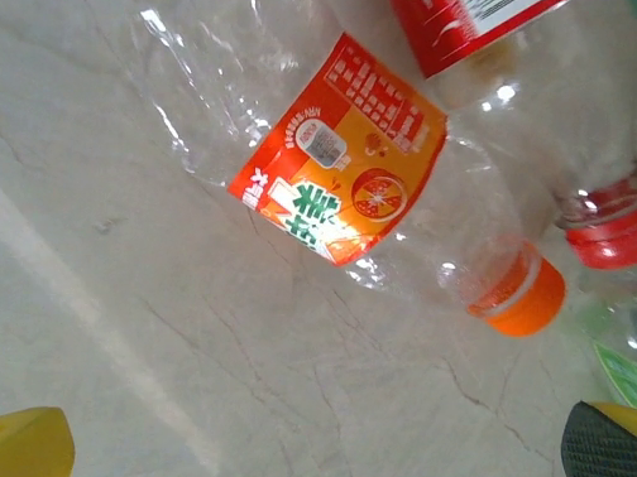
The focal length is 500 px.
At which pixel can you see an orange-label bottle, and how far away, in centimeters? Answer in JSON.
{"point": [341, 182], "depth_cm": 12.9}
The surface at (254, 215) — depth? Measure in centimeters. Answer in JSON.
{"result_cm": 18.3}
